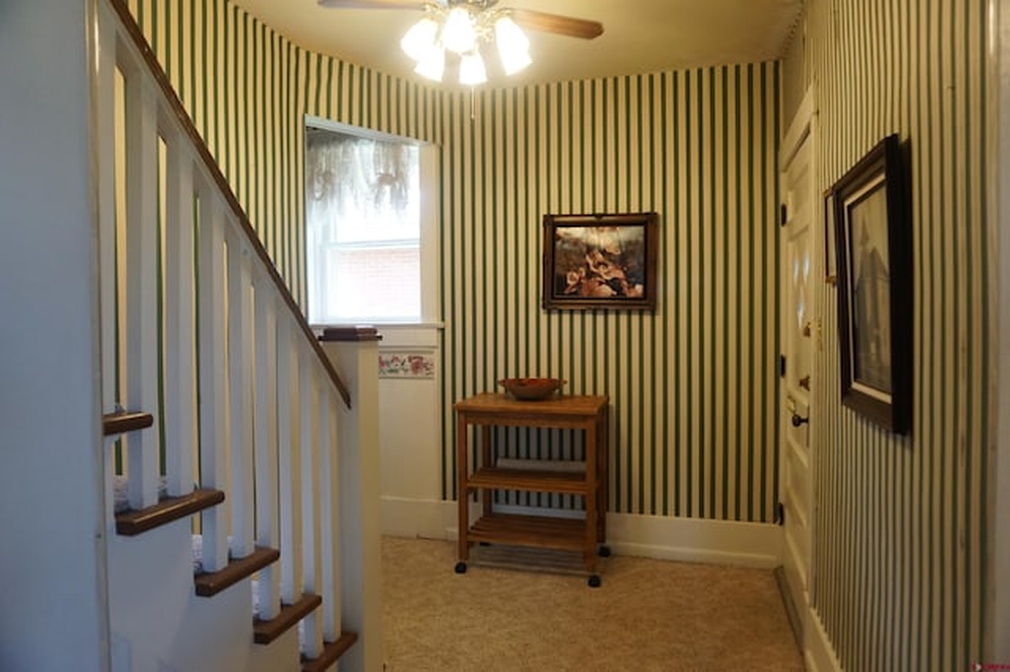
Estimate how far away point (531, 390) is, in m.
3.361
